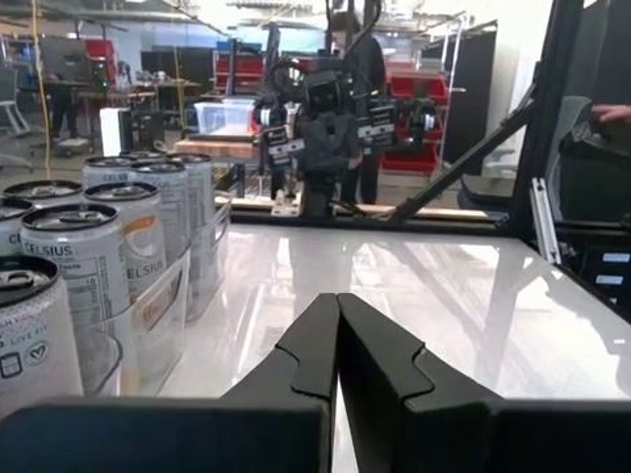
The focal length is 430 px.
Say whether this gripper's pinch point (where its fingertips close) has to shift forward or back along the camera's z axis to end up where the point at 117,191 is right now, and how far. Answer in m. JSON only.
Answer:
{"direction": "forward", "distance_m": 0.214}

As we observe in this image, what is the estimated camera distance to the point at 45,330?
0.569 feet

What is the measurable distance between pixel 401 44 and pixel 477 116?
2.845 feet

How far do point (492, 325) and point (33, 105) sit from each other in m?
4.771

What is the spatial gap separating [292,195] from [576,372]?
560 millimetres

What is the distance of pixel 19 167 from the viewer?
4.041 m

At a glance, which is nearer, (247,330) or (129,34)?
(247,330)

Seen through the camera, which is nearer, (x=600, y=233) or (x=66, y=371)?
(x=66, y=371)

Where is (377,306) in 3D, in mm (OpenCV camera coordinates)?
(72, 81, 495)

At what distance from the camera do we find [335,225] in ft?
2.513

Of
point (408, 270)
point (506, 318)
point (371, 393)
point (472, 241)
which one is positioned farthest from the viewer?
point (472, 241)

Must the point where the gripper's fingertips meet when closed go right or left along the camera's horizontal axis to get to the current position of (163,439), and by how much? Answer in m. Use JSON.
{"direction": "left", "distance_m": 0.019}

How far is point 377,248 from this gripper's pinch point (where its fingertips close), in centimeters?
57.5

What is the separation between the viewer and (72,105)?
399.2 centimetres

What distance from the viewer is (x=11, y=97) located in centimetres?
391.5

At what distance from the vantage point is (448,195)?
2.832 feet

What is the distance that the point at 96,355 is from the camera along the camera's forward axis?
25.3 cm

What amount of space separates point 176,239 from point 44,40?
4627mm

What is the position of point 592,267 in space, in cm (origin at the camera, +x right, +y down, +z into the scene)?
(48.1, 5.4, 74.9)

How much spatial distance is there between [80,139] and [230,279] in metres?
4.280

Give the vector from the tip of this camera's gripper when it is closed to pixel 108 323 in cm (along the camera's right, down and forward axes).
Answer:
(-13.6, 3.4, 15.0)

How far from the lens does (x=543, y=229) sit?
67.9 centimetres

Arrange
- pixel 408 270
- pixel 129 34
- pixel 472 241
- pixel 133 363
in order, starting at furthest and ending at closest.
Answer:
pixel 129 34, pixel 472 241, pixel 408 270, pixel 133 363

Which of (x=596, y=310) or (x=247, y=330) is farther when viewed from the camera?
(x=596, y=310)

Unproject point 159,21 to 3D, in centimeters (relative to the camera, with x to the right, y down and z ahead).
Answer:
(-138.2, -190.4, 372.4)

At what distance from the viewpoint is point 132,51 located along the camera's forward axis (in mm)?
3809

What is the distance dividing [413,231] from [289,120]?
0.315 metres
